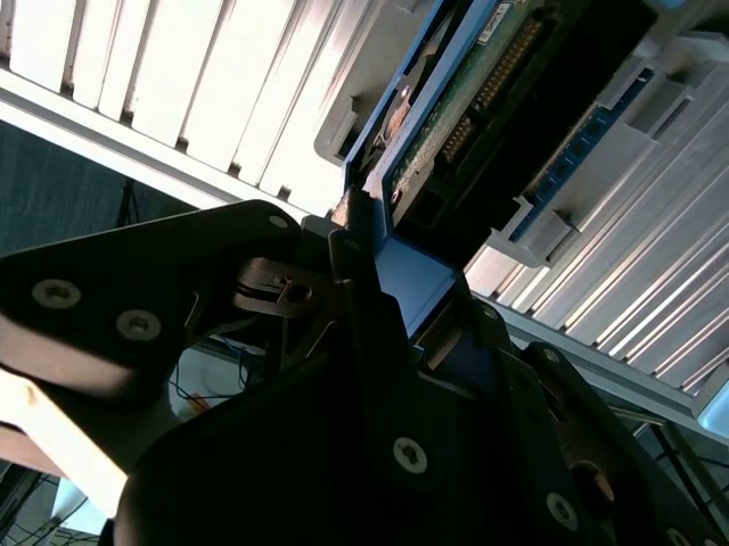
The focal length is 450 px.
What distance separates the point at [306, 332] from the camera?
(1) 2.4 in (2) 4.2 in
(2) 4.2 in
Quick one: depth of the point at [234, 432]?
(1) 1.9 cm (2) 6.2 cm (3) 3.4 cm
(2) 6.2 cm
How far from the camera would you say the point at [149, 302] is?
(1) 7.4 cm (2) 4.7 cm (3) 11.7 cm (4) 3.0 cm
(1) 7.4 cm
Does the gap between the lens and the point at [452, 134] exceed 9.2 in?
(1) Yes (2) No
(2) No
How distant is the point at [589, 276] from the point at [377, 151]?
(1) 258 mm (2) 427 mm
(1) 258 mm
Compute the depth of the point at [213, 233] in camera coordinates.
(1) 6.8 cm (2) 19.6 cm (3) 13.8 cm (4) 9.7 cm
(4) 9.7 cm
